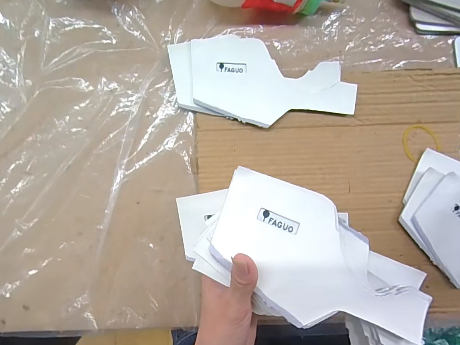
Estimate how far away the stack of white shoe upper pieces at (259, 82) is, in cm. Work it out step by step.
Edge pixels: (169, 61), (355, 106)
Actual size ≈ 22.2 cm
Size in the image = √((355 - 169)² + (106 - 61)²) = 191 px
Focal length ≈ 270 px
Depth = focal length · actual size / size in the image = 270 · 22.2 / 191 = 31.4 cm
